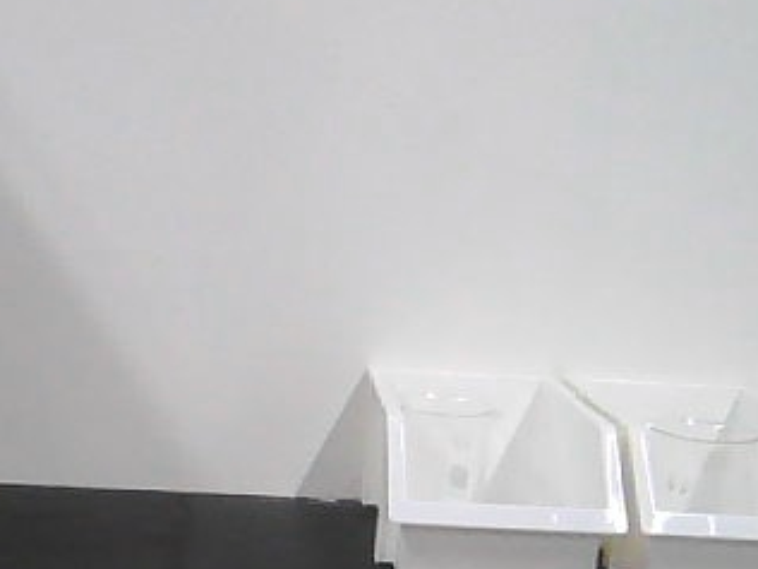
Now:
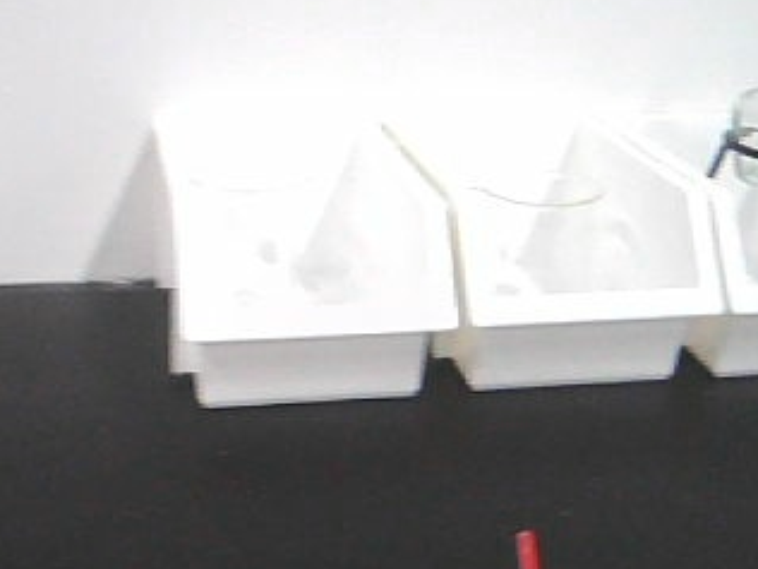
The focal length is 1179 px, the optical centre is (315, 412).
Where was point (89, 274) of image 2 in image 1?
[303, 492]
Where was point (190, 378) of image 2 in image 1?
[391, 566]
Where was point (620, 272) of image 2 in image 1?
out of view
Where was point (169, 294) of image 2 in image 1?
[371, 508]
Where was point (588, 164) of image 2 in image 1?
[750, 424]
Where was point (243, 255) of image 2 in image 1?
[437, 478]
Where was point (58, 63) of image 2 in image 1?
[297, 314]
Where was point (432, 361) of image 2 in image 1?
out of view
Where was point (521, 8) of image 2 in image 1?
[689, 292]
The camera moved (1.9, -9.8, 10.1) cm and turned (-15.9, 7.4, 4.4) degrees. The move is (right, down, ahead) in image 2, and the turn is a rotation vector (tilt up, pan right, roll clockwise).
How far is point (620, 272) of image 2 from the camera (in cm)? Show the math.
In image 1: out of view, so can't triangulate
Estimated depth ≈ 69.5 cm
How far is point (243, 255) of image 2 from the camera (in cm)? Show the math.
In image 1: (437, 478)
Lens distortion: small
Corrected for the turn = (437, 478) rotated by (15.9, -7.4, -4.4) degrees = (277, 143)
Disparity in y = 143 − 255 = -112 px
Pixels from centre = 143 − 412 = -269 px
Depth = (focal length × move down − pixels from centre × move ahead) / disparity = (1179 × (-9.8) − (-269) × 10.1) / (-112) = (-11554.2 − (-2716.9)) / (-112) = -8837.3 / (-112) = 78.9 cm
